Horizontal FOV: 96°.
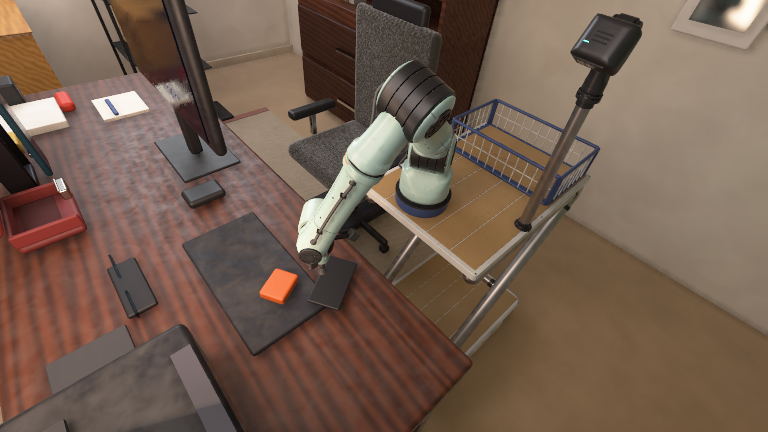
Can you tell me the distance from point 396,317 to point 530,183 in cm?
60.2

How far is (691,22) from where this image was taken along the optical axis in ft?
5.37

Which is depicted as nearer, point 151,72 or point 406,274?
point 151,72

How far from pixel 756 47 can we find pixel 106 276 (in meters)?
2.70

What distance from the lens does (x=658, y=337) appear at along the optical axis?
1908mm

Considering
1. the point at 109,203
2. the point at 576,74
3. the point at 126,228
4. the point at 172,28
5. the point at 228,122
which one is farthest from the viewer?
the point at 228,122

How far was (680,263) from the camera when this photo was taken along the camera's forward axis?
2.14 metres

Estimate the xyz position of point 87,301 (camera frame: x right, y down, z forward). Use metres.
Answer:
(-0.866, 0.250, 1.020)

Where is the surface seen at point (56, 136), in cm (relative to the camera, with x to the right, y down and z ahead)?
(-147.3, -35.7, 157.1)

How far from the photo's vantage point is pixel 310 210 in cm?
77.0

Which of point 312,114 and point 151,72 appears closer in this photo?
point 151,72

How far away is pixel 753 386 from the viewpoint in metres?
1.75

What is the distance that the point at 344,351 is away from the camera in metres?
0.97

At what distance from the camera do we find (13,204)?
3.944ft

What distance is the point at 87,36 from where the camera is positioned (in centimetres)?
306.9

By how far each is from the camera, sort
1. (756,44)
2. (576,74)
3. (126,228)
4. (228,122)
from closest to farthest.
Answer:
(126,228) < (756,44) < (576,74) < (228,122)

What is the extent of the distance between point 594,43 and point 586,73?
1.72 m

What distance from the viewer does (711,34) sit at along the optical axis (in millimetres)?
1604

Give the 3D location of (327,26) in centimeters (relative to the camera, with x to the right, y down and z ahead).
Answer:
(-44.7, -149.9, 276.4)

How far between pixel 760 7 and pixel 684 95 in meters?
0.41

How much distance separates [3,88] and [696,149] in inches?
134.49

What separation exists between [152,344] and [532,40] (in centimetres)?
247.8

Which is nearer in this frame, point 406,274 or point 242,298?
point 242,298
